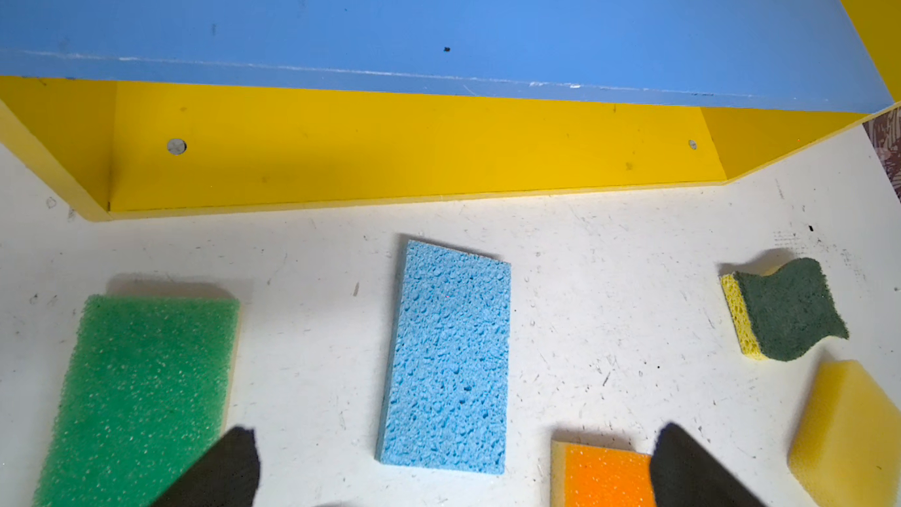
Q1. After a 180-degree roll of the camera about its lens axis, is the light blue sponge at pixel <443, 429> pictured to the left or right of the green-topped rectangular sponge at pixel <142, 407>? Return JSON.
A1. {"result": "left"}

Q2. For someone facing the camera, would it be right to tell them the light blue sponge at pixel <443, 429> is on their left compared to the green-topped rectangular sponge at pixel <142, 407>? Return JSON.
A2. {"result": "yes"}

